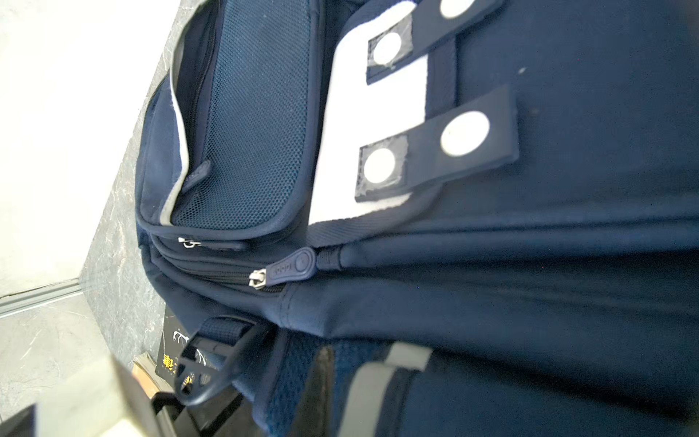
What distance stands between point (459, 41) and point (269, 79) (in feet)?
0.37

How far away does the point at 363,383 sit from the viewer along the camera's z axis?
0.256 feet

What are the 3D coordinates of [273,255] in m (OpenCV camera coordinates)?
(-0.038, 0.021, 0.146)

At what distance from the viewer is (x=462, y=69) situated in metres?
0.10

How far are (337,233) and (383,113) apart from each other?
0.06 meters

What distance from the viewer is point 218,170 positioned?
171mm

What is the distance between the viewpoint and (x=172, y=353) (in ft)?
1.59

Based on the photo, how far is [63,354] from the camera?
0.64 m

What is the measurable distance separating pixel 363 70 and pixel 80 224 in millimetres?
769

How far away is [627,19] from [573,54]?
0.01 m

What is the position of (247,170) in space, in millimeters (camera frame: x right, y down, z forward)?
(-57, -28, 157)

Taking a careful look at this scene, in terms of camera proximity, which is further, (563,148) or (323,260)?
(323,260)

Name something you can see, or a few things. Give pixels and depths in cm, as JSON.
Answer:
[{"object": "bag", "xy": [567, 189], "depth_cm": 7.5}]

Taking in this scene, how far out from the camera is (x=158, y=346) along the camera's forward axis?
0.51 meters

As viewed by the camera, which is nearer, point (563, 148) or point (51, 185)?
point (563, 148)

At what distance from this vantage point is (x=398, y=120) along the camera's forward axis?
0.11m

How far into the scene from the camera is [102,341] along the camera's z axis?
0.66 metres

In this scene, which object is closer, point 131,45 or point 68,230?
point 131,45
